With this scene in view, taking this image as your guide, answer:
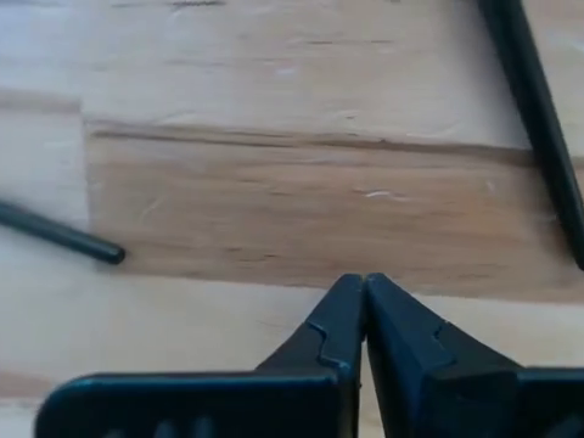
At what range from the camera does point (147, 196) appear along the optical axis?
0.328ft

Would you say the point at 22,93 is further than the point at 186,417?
Yes

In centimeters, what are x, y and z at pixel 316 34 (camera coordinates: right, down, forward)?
(0.6, -4.1, 8.8)

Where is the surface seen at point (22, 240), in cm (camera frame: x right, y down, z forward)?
(-6.6, 0.5, 10.3)

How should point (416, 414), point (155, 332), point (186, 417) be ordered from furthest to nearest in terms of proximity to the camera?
point (155, 332), point (416, 414), point (186, 417)

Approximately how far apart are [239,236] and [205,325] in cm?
2.8

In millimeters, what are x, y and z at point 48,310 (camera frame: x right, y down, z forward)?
(-63, 24, 109)

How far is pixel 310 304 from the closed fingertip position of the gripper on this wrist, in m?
0.016

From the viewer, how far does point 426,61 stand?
9.0 centimetres

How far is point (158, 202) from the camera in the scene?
0.101 m

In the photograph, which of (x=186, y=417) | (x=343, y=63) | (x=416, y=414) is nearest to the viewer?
(x=186, y=417)

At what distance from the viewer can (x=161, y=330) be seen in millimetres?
112

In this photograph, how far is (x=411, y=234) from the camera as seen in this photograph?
0.104 m

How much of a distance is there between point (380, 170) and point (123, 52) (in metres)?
0.064

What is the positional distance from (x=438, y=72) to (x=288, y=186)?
4.5cm

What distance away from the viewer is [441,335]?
0.068 metres

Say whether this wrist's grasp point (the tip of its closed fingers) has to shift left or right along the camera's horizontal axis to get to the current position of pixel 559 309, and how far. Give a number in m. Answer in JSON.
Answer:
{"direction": "right", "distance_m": 0.060}

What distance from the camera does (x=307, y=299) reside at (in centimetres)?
11.0

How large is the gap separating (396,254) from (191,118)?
0.062 meters

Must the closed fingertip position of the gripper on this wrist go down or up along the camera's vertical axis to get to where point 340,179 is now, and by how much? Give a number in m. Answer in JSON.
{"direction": "up", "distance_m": 0.029}

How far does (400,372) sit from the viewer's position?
0.229 feet

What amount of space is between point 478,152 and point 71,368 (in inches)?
4.90

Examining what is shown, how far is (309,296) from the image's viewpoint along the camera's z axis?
4.31 inches

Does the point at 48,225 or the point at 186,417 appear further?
the point at 48,225

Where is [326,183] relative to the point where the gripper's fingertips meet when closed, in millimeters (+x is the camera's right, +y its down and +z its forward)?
(-12, -28, -9)
